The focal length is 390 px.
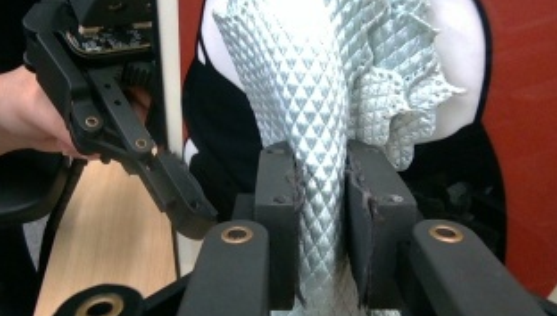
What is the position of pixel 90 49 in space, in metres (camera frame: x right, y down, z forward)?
(-0.087, -0.050, 0.180)

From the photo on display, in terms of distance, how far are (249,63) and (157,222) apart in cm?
31.4

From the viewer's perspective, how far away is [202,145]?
161 millimetres

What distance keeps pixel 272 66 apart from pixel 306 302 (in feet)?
0.186

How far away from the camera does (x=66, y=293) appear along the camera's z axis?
0.338m

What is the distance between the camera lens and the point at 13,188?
0.303 meters

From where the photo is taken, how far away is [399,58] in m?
0.091

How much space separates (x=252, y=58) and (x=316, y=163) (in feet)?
0.098

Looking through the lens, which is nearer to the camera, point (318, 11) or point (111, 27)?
point (318, 11)

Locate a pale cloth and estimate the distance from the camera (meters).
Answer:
(329, 74), 0.088 meters

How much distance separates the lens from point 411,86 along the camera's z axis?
91mm

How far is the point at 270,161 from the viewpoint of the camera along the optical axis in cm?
8.8

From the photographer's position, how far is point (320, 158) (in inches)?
3.51

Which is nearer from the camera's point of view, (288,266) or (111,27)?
(288,266)

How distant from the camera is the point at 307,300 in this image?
0.093 meters

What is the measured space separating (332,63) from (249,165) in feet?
0.238

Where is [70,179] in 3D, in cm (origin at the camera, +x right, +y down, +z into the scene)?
(-18.4, 1.9, 34.6)

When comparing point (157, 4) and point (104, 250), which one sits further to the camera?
point (104, 250)
